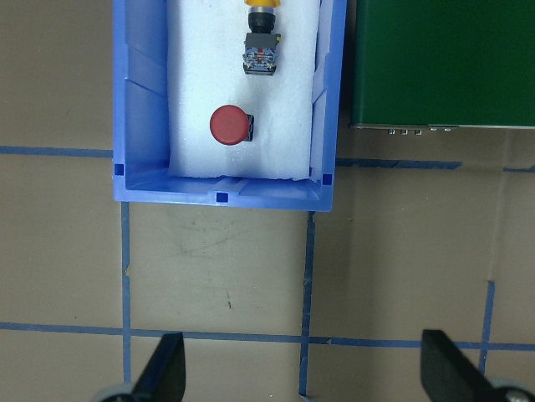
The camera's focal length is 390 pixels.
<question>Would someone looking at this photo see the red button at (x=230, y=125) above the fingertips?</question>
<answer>Yes.</answer>
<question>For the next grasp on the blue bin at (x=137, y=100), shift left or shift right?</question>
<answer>Left.</answer>
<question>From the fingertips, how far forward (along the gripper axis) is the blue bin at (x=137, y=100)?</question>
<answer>22.5 centimetres.</answer>
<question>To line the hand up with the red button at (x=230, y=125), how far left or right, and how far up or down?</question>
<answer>5.2 centimetres left, 10.7 centimetres up.</answer>
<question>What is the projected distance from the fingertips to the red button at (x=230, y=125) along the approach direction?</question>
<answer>22.5 centimetres.</answer>
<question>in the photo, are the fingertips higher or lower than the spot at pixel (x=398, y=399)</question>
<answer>Higher.</answer>
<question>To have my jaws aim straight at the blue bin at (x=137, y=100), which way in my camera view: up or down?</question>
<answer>Up.</answer>
